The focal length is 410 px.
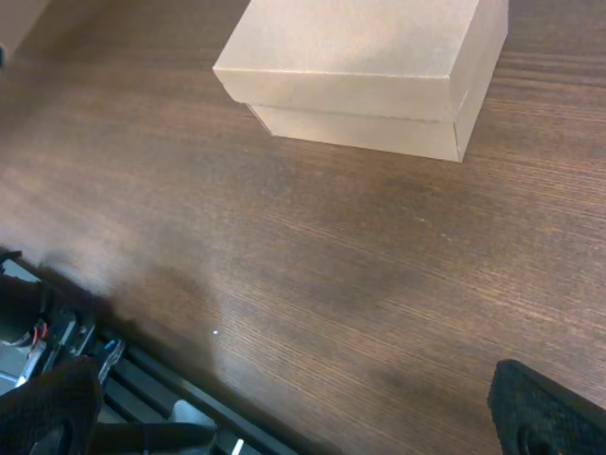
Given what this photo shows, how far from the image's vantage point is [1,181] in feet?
2.07

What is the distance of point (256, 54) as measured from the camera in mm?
324

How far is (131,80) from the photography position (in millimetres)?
586

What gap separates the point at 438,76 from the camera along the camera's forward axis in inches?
9.72

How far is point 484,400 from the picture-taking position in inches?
10.19

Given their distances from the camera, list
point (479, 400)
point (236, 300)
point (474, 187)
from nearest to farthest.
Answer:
point (479, 400), point (474, 187), point (236, 300)

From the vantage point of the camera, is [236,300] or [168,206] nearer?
[236,300]

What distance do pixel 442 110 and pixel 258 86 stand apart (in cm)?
15.1

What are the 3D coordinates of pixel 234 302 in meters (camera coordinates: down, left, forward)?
(0.067, 0.061, 0.364)

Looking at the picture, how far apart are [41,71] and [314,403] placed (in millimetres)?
771

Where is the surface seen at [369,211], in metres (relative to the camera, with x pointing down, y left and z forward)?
(-0.013, -0.055, 0.344)

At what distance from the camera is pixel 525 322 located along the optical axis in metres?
0.27

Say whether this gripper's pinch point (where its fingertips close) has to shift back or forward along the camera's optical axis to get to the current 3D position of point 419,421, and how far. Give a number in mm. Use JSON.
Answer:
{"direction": "forward", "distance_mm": 174}

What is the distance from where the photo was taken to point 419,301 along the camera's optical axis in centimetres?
29.9

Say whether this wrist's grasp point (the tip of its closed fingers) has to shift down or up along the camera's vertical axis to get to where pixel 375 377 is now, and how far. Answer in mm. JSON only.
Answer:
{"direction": "down", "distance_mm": 72}

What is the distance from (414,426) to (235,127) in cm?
33.9

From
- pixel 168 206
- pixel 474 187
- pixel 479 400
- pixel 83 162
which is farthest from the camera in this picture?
pixel 83 162

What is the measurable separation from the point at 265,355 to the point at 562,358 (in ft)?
0.68

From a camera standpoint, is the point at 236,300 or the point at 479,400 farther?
the point at 236,300

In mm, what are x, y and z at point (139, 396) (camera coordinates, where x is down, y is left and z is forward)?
(145, 141, 349)

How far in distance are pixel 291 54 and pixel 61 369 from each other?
0.28 meters

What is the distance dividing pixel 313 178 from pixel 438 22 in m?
0.17

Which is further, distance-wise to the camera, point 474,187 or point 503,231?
point 474,187

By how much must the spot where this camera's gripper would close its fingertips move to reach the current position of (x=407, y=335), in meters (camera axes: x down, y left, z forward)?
(0.043, -0.076, 0.198)

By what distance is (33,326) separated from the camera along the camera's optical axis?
0.40m

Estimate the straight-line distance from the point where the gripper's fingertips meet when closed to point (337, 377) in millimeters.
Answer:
222

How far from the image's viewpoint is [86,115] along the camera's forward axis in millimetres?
600
